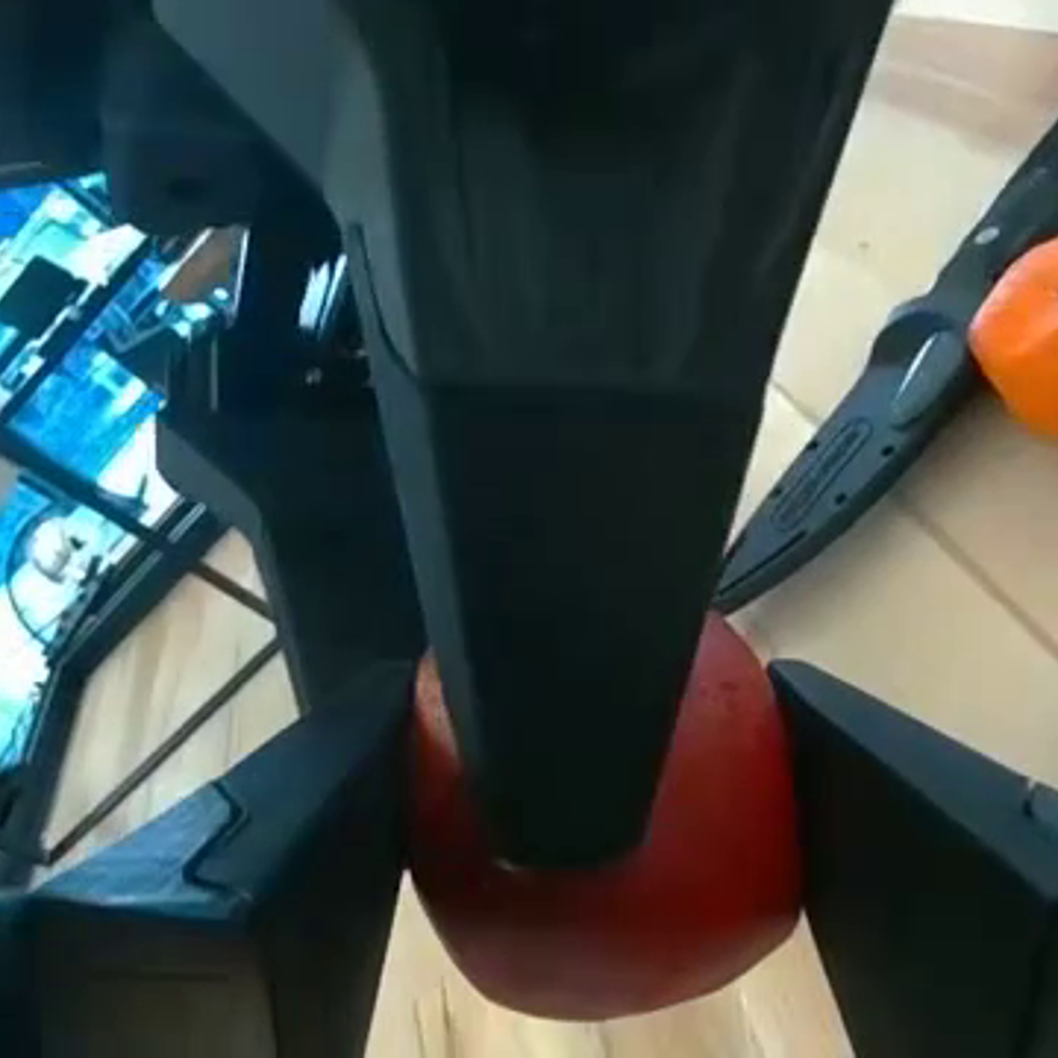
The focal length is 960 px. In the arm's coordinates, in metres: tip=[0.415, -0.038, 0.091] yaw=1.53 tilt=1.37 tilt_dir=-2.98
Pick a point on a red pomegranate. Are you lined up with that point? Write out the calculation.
Red pomegranate: pixel (586, 944)
Spot straight below the gripper: (1010, 1009)
Offset right in the image ≈ -0.002 m
Offset up in the image ≈ -0.029 m (as if seen from straight overhead; perspective puts the point's pixel above the landing spot)
Image right, in the arm's axes = (cos(yaw), sin(yaw)) = (cos(1.53), sin(1.53)) = (0.041, 0.999)
Image up, in the arm's axes = (-sin(yaw), cos(yaw)) = (-0.999, 0.041)
Move = offset right × image right + offset up × image up = -0.002 × (0.041, 0.999) + (-0.029) × (-0.999, 0.041) = (0.029, -0.003) m
New position = tip + move = (0.415, -0.038) + (0.029, -0.003) = (0.444, -0.041) m
Length of the move = √(0.029² + (-0.003)²) = 0.029 m
Lined up (within 0.02 m)? 0.029 ≥ 0.02, so no
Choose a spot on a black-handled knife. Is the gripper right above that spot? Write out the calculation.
Black-handled knife: pixel (918, 380)
Spot straight below the gripper: (1010, 1009)
Offset right in the image ≈ 0.044 m (as if seen from straight overhead; perspective puts the point's pixel left of the landing spot)
Offset up in the image ≈ 0.128 m
Image right, in the arm's axes = (cos(yaw), sin(yaw)) = (cos(1.53), sin(1.53)) = (0.041, 0.999)
Image up, in the arm's axes = (-sin(yaw), cos(yaw)) = (-0.999, 0.041)
Move = offset right × image right + offset up × image up = 0.044 × (0.041, 0.999) + 0.128 × (-0.999, 0.041) = (-0.126, 0.049) m
New position = tip + move = (0.415, -0.038) + (-0.126, 0.049) = (0.289, 0.011) m
Length of the move = √((-0.126)² + 0.049²) = 0.135 m
Lined up (within 0.02 m)? 0.135 ≥ 0.02, so no
